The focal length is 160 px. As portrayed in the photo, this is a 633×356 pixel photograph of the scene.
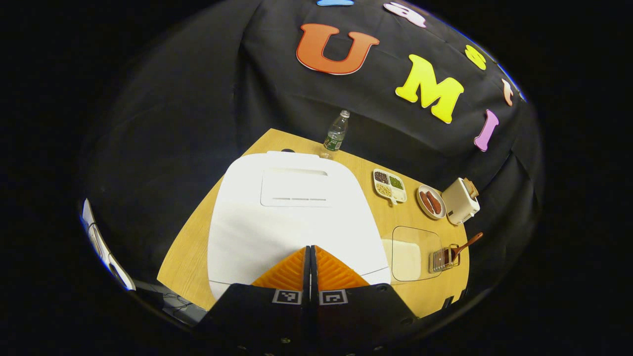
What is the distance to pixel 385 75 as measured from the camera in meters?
0.432

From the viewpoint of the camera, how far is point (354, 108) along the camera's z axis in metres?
0.551

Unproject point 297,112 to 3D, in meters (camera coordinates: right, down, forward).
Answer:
(-0.073, -0.309, 0.590)

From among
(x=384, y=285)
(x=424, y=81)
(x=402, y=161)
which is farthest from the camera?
(x=402, y=161)

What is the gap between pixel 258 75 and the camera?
48.2 cm

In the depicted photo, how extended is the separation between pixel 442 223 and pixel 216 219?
727 millimetres

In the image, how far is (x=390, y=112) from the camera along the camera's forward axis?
0.534 m

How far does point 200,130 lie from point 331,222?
653 millimetres

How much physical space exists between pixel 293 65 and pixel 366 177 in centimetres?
56.9

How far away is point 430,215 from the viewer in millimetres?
463

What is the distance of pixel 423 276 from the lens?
0.936 ft

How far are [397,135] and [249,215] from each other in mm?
664

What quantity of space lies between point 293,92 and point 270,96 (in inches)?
3.97

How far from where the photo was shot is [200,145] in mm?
539

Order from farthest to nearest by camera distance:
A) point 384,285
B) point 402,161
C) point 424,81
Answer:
point 402,161 → point 424,81 → point 384,285

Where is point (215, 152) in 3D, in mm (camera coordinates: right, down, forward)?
(-481, -151, 641)

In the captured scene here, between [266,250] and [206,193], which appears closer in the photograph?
[266,250]

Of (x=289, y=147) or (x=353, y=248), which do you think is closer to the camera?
(x=353, y=248)

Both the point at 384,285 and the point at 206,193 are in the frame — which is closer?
the point at 384,285

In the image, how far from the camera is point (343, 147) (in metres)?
0.680

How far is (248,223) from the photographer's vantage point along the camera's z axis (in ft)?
0.560

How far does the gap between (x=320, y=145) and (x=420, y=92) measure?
51.4 centimetres

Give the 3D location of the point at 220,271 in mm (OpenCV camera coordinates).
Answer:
(-101, 112, 117)
